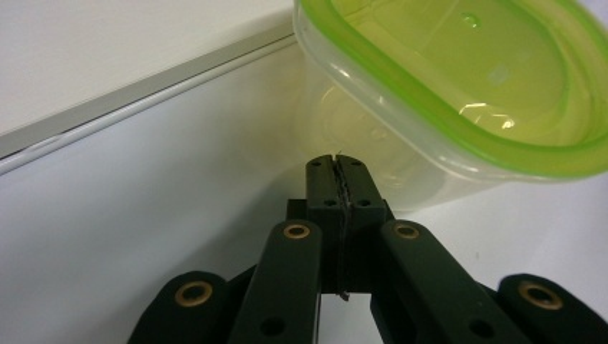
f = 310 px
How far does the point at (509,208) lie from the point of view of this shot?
About 139 mm from the camera.
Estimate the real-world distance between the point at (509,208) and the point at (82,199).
Roughly 170 mm in a straight line.
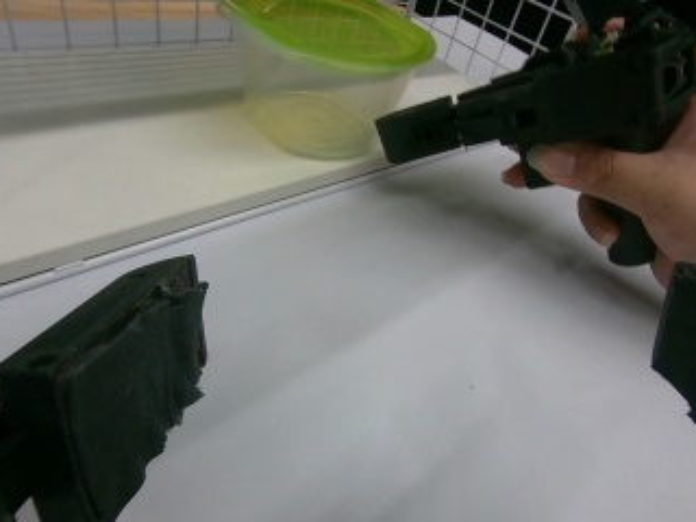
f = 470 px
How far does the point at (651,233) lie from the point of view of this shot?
About 211 mm from the camera.
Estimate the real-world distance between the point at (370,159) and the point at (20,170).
Roughly 164 mm in a straight line.
